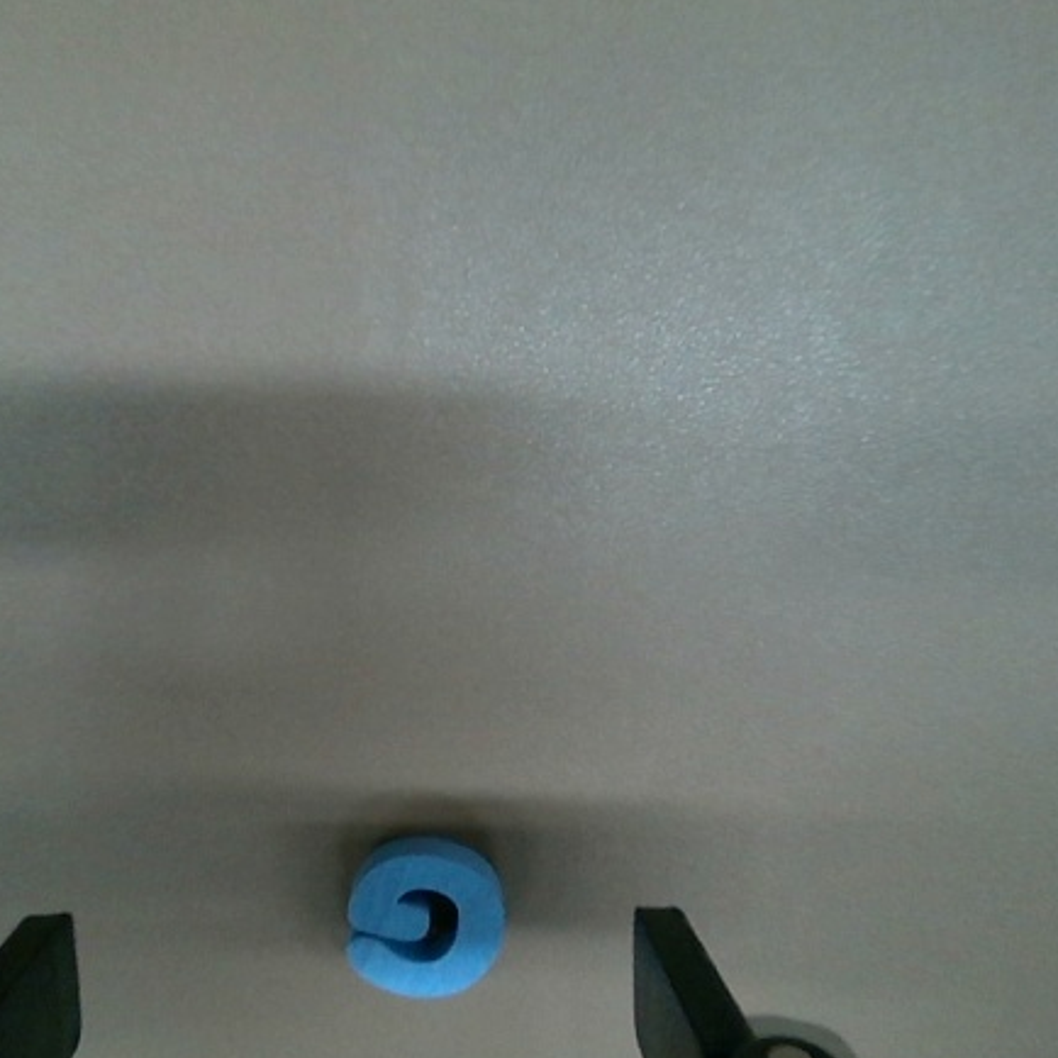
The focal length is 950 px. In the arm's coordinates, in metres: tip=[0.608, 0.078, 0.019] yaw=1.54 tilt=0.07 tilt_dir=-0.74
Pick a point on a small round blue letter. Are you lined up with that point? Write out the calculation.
Small round blue letter: pixel (430, 915)
Where the gripper would land: (362, 893)
Gap right in the image ≈ 0.012 m
Gap up in the image ≈ -0.007 m
Image right, in the arm's axes = (cos(yaw), sin(yaw)) = (cos(1.54), sin(1.54)) = (0.031, 1.000)
Image up, in the arm's axes = (-sin(yaw), cos(yaw)) = (-1.000, 0.031)
Move = gap right × image right + gap up × image up = 0.012 × (0.031, 1.000) + (-0.007) × (-1.000, 0.031) = (0.007, 0.012) m
Goal = tip + move = (0.608, 0.078) + (0.007, 0.012) = (0.615, 0.090) m
Distance to move = √(0.007² + 0.012²) = 0.014 m
Lined up (within 0.02 m)? 0.014 < 0.02, so yes
